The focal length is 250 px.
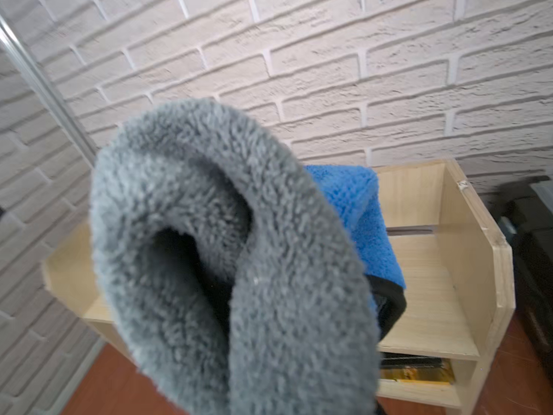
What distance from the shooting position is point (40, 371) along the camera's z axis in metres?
0.58

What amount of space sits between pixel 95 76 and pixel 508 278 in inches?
31.95

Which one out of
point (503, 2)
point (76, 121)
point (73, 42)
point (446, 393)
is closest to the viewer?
point (446, 393)

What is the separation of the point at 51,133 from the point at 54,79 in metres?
0.14

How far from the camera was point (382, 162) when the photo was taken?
1.983 ft

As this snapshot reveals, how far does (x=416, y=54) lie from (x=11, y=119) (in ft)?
3.00

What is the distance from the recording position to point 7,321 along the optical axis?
20.68 inches

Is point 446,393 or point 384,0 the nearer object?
point 446,393

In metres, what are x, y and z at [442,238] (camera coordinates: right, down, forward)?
(0.216, 0.038, 0.340)

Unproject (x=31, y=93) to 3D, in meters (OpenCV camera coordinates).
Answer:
(-0.643, -0.278, 0.625)

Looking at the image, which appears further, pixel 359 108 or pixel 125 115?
pixel 125 115

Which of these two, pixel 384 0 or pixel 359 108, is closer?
pixel 384 0

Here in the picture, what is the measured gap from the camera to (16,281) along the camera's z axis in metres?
0.55

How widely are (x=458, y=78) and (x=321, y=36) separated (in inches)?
10.52

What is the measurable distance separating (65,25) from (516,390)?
106.8 centimetres

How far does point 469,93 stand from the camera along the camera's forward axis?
0.50 meters

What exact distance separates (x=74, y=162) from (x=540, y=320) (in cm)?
107.3

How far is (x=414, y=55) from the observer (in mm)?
481

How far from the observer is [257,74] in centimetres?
52.5

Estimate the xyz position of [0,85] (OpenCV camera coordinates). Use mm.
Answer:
(-662, -272, 566)

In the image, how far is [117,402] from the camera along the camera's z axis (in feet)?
1.81

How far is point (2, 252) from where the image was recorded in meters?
0.53

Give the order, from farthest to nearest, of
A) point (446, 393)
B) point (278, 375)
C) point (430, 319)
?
point (446, 393)
point (430, 319)
point (278, 375)
